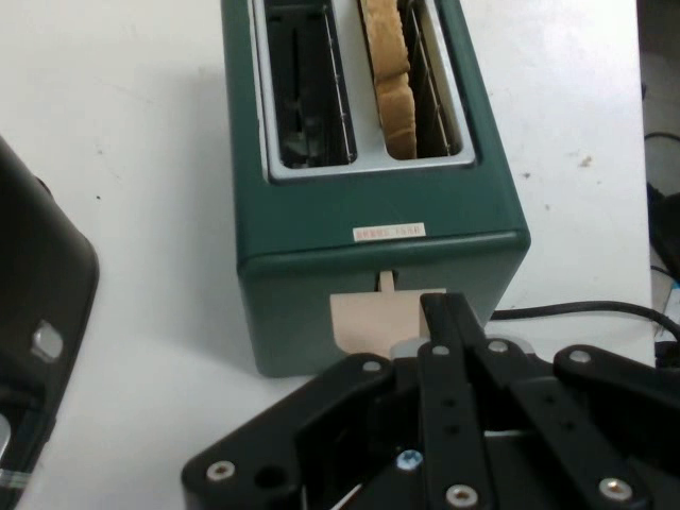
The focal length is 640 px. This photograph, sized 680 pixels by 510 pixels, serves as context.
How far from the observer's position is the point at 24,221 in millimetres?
329

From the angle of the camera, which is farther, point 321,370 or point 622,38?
point 622,38

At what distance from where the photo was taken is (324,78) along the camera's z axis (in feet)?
1.22

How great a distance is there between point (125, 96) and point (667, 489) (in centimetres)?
48.4

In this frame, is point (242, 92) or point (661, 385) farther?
point (242, 92)

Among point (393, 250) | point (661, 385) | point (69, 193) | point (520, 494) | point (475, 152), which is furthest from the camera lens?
point (69, 193)

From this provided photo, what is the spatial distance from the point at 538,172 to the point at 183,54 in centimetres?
29.6

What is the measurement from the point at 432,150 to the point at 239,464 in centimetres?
23.9

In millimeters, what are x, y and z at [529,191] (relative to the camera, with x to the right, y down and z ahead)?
(139, -46, 475)

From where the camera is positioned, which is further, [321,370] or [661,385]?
[321,370]

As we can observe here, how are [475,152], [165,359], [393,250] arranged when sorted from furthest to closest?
[165,359] → [475,152] → [393,250]

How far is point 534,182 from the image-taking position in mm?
479

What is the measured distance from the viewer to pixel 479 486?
0.10 metres

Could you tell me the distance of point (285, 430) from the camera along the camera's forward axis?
121 mm

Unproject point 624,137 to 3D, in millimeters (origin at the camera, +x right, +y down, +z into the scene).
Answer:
(220, -90, 503)

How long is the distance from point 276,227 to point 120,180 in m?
0.24

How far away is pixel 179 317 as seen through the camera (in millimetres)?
416

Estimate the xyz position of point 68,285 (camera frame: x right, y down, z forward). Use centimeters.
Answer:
(-15.9, 1.8, 37.8)

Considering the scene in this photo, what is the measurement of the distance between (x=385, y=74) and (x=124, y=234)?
0.24 meters

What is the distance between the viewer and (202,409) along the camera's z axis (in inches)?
15.30

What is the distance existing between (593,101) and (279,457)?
0.48 meters

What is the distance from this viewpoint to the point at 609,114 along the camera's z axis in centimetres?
51.3

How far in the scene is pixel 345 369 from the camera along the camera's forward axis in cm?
14.3
